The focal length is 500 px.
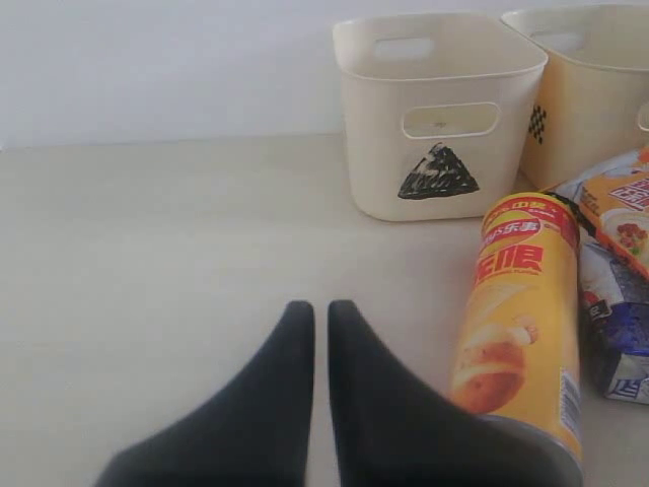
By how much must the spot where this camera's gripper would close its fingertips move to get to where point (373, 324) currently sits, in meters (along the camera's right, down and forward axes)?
(0.036, 0.045, 0.250)

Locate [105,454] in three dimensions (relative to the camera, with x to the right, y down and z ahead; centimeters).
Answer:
(-12.6, 13.6, 29.4)

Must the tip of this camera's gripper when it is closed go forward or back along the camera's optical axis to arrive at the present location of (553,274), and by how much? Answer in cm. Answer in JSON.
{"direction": "forward", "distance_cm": 17.6}

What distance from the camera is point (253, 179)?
57.8 cm

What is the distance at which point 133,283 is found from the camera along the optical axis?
1.389ft

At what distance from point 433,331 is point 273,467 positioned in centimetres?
32.6

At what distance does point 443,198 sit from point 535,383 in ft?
0.800

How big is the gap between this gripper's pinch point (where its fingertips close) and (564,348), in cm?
18.2

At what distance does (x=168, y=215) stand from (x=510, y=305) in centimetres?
35.7

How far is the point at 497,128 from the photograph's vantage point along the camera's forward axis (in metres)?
0.418

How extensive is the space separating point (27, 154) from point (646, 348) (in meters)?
0.701

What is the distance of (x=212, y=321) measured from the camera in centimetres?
38.1

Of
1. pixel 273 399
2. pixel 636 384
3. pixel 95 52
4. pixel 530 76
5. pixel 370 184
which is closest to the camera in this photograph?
pixel 273 399

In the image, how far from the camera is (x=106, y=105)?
2.154 ft

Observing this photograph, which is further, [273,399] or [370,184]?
[370,184]

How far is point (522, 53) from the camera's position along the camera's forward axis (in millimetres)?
481

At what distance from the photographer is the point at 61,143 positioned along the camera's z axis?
0.686 m

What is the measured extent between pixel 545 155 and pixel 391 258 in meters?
0.178

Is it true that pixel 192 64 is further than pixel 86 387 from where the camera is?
Yes

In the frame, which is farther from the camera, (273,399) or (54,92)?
(54,92)

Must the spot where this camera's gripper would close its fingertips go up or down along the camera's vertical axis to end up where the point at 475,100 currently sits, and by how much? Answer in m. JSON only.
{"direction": "up", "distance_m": 0.127}

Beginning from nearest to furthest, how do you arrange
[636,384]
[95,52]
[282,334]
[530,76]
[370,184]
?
[282,334] → [636,384] → [530,76] → [370,184] → [95,52]

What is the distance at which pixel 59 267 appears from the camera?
449 mm

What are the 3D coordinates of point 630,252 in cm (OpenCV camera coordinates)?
(17.7, 1.8, 29.1)

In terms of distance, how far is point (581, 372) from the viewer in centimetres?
32.4

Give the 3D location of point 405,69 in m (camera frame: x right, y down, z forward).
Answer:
(0.105, -0.192, 0.635)

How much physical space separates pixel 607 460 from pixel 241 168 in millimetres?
457
